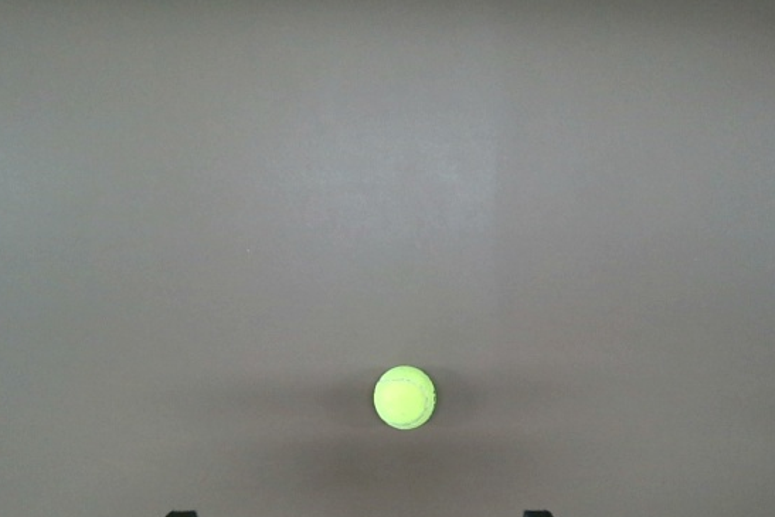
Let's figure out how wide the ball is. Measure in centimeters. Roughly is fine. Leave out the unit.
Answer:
6
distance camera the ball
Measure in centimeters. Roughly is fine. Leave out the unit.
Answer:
56
